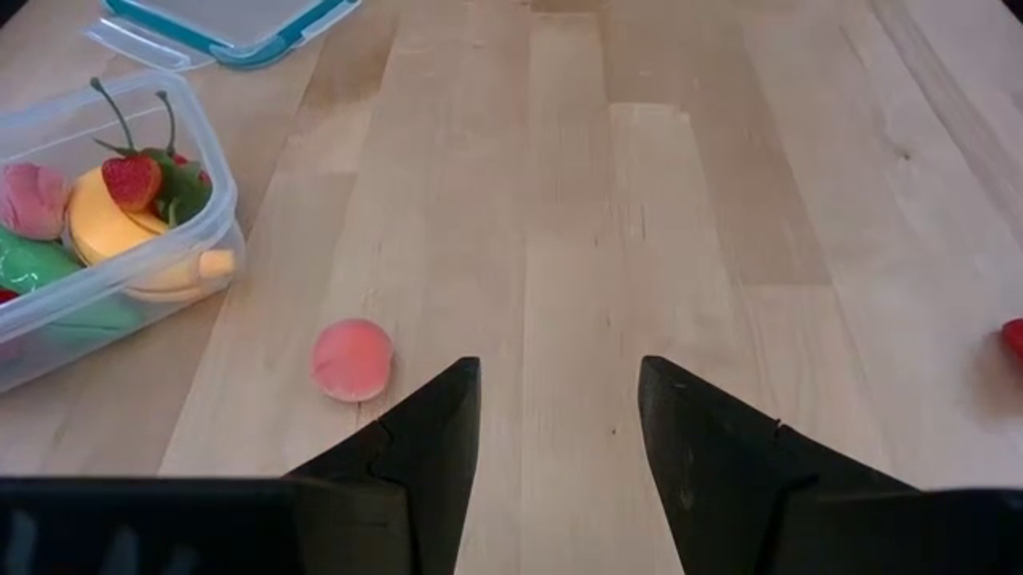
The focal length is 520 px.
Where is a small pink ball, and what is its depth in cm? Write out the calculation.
Position in the image: (354, 352)
Endpoints: (352, 320), (352, 401)
Span in pixels = 401 − 320 = 81 px
Real span ≈ 3.2 cm
Distance from the camera = focal length × real span / span in pixels = 520 × 3.2 / 81 = 20.5 cm
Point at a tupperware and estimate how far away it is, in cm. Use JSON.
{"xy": [104, 302], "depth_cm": 20.5}
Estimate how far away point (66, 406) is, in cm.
21.3
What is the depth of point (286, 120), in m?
0.31
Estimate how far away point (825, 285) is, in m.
0.24
